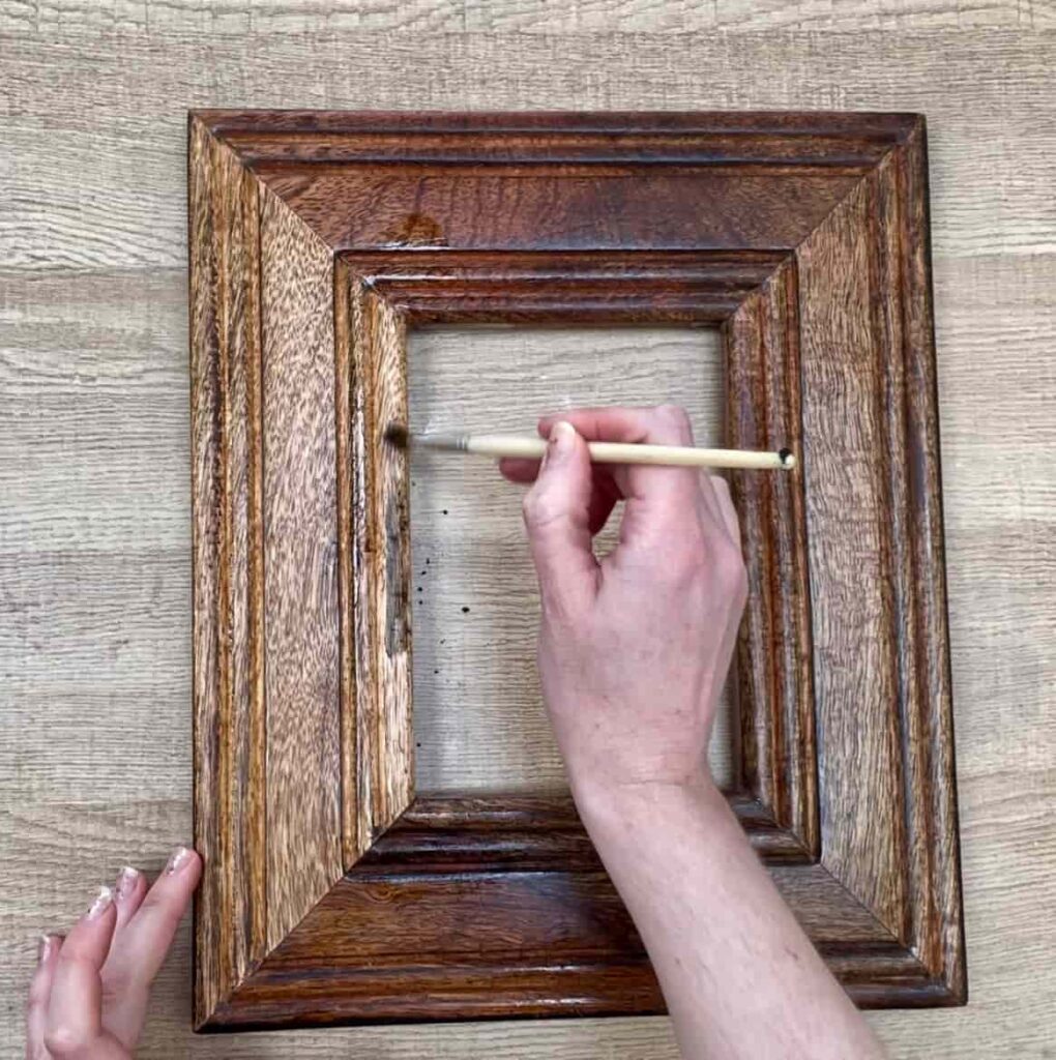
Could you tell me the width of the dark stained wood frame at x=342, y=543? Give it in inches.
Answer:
Probably around 11.6 in.
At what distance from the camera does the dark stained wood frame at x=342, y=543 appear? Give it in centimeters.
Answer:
It's roughly 62.9 cm from the lens.
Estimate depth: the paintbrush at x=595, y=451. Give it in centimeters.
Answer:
Around 56.0 cm.
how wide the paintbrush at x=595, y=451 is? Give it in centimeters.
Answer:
Maybe 0.7 cm.
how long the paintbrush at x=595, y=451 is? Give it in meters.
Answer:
close to 0.141 m
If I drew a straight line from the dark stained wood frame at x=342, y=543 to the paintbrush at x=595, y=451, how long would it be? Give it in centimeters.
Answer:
Around 12.2 cm, point to point.
